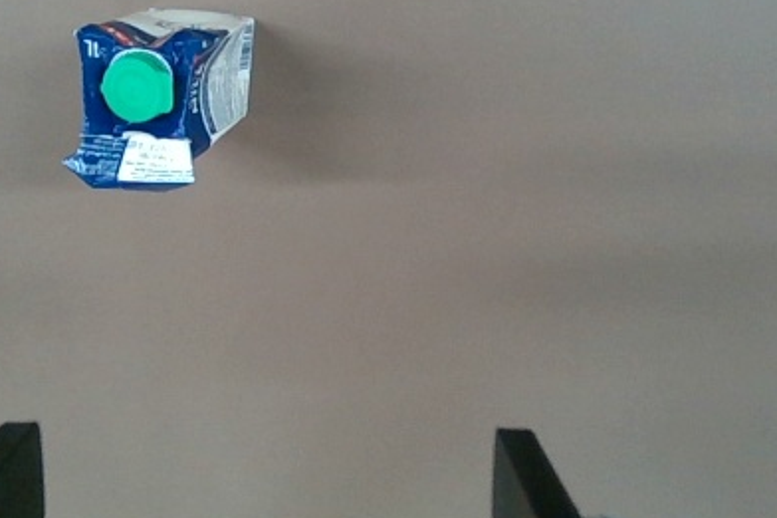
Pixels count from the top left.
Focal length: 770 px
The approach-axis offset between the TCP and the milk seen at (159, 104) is 20.2cm.
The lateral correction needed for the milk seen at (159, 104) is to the left.
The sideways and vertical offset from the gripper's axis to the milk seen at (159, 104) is 6.4cm to the left and 6.6cm up.
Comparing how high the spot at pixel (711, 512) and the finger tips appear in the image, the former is lower.
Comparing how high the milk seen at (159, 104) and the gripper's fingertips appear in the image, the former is higher.
